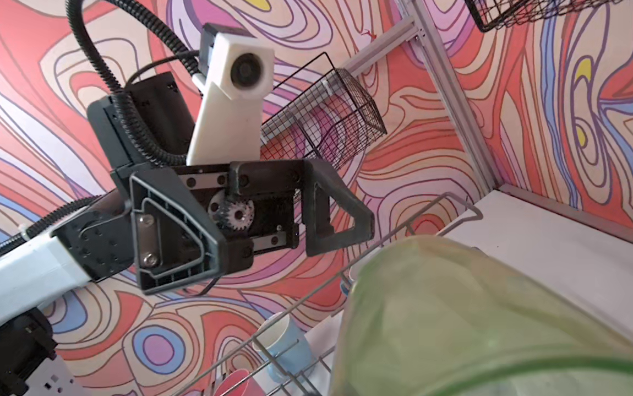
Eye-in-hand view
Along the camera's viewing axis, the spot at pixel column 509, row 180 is 80.1 centimeters out.
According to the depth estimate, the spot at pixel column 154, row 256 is 20.3 centimeters from the camera.
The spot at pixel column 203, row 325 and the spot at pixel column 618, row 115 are 80.8 centimeters apart.
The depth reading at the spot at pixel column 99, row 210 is 31.0 centimeters.
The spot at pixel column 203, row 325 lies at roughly 81.1 centimeters from the camera.
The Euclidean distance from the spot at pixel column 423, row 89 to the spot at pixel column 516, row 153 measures 22.5 centimeters.
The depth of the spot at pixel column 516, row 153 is 71.9 centimeters.
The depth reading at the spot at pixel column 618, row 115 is 46.7 centimeters.
